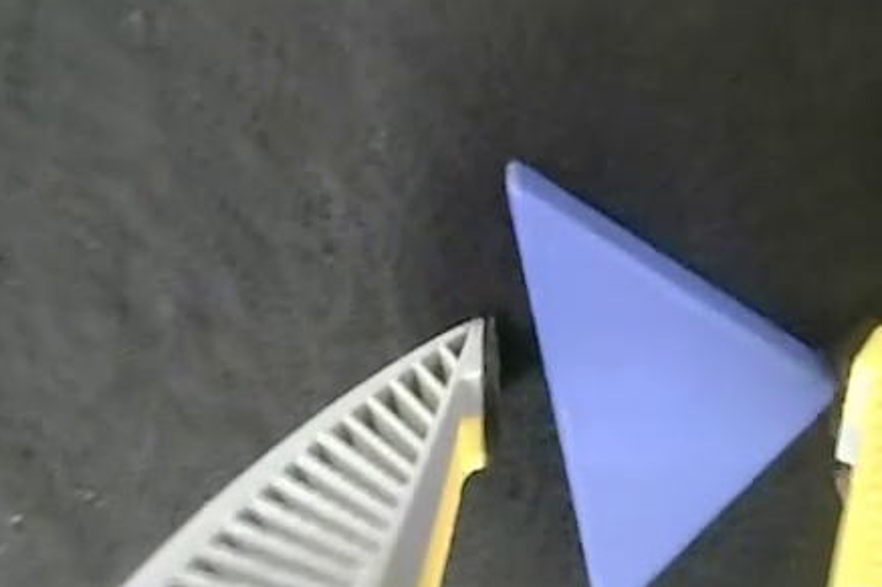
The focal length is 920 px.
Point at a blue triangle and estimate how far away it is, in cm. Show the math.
Location: (683, 392)
Edge pixels: (549, 395), (798, 342)
Size in the image = sqrt((798 - 549)^2 + (395 - 342)^2) = 255 px
Physical size: about 3.1 cm
Depth = focal length * physical size / size in the image = 920 * 3.1 / 255 = 11.2 cm
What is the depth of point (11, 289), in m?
0.109
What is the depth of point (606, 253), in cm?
10.4
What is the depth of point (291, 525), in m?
0.087
